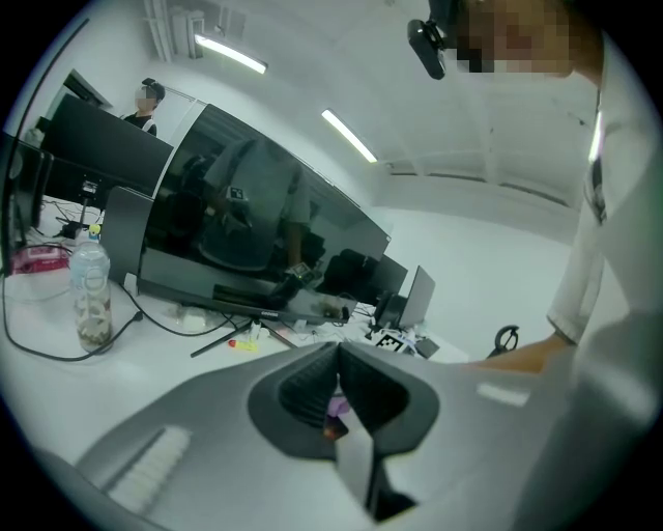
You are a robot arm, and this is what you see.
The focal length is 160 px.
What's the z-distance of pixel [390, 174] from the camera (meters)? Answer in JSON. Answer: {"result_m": 3.87}
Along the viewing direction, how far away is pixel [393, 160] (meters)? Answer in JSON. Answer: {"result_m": 2.53}
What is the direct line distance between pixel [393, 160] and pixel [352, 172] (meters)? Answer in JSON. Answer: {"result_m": 1.04}
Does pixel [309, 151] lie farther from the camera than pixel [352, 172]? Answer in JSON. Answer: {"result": false}
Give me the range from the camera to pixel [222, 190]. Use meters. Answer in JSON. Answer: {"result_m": 0.23}
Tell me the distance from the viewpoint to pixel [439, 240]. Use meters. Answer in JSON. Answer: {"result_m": 2.54}
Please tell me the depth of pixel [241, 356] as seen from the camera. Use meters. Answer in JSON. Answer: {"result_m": 0.31}
